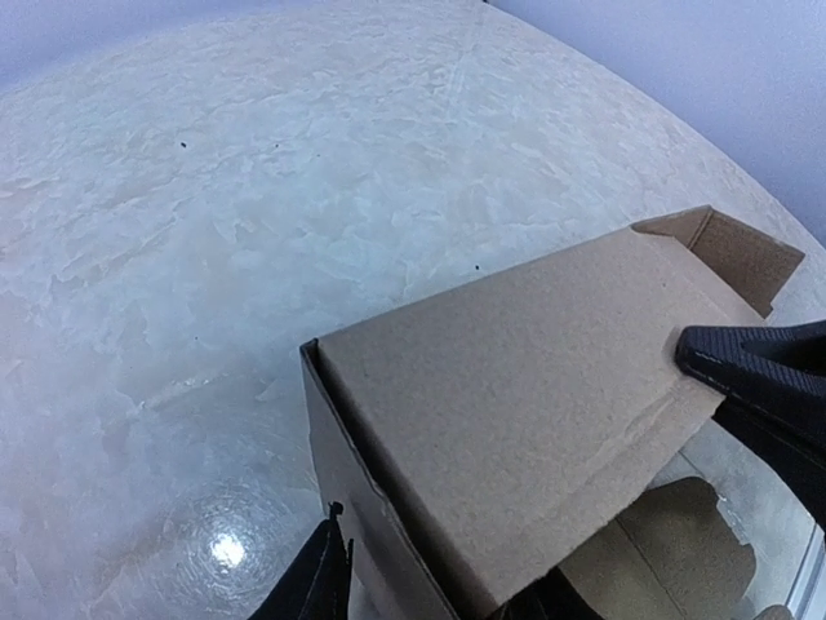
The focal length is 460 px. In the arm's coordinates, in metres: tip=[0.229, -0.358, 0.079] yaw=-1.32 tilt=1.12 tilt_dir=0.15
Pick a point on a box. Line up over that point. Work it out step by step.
Box: at (494, 416)
Going straight down, the gripper lands at: (420, 536)
Error right in the picture ≈ 0.007 m
Error up in the picture ≈ 0.016 m
Picture right, in the arm's axes = (cos(yaw), sin(yaw)) = (cos(-1.32), sin(-1.32)) = (0.248, -0.969)
Picture up, in the arm's axes = (-sin(yaw), cos(yaw)) = (0.969, 0.248)
Move = error right × picture right + error up × picture up = 0.007 × (0.248, -0.969) + 0.016 × (0.969, 0.248) = (0.017, -0.003) m
New position = tip + move = (0.229, -0.358) + (0.017, -0.003) = (0.246, -0.361) m
Length of the move = √(0.017² + (-0.003)²) = 0.017 m
Lined up already (within 0.02 m)? 0.017 < 0.02, so yes
